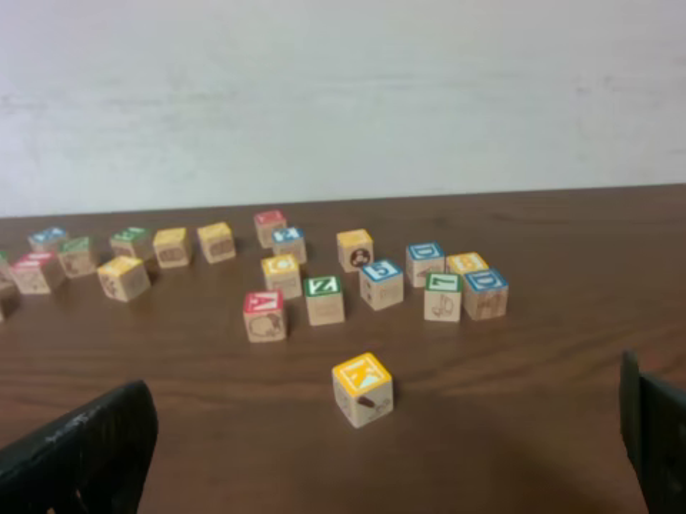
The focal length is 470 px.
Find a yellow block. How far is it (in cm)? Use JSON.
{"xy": [362, 373], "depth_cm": 30.3}
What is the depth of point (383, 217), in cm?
57.6
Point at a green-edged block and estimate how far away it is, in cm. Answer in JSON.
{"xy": [320, 286], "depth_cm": 39.4}
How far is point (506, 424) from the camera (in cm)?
30.0
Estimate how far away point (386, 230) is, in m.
0.544
